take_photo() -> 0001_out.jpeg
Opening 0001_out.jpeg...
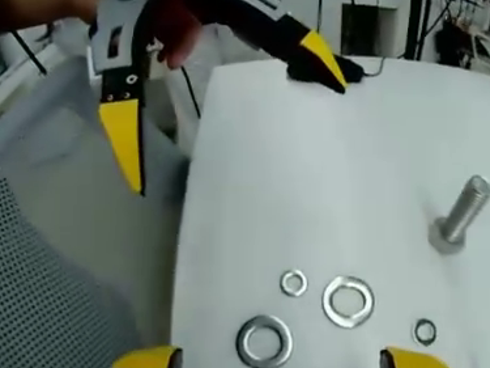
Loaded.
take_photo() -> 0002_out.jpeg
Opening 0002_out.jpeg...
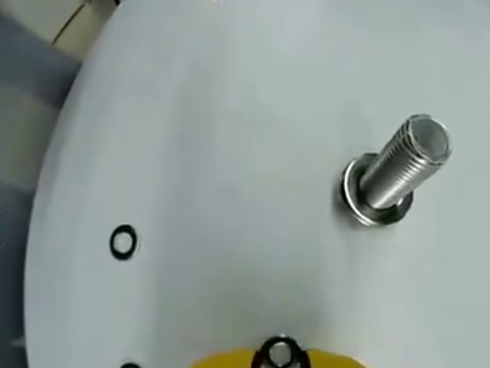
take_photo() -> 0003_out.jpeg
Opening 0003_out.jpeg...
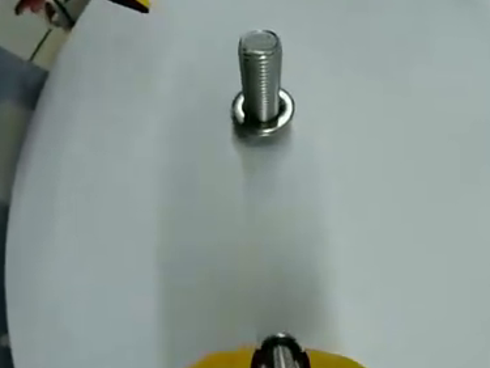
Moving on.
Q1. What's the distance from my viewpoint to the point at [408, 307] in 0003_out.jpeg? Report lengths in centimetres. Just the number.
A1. 12.1

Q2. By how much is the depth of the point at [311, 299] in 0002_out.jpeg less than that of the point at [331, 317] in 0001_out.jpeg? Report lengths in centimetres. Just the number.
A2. 3.7

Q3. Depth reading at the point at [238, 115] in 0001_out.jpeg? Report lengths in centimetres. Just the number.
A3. 33.5

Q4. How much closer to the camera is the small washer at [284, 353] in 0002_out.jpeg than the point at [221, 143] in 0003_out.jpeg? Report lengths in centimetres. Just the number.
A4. 6.0

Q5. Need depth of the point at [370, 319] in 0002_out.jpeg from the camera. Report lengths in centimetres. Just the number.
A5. 11.2

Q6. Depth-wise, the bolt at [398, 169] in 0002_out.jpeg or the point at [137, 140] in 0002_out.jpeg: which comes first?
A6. bolt at [398, 169] in 0002_out.jpeg

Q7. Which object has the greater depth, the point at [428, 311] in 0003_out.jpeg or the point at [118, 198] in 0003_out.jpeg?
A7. point at [118, 198] in 0003_out.jpeg

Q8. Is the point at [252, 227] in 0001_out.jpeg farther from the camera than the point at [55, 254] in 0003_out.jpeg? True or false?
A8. True.

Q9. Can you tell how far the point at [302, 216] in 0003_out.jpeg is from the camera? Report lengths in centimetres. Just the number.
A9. 14.7

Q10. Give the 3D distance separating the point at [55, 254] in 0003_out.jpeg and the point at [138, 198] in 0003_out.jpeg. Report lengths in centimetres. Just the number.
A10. 7.5

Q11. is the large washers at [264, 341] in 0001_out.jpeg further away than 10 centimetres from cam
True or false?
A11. True.

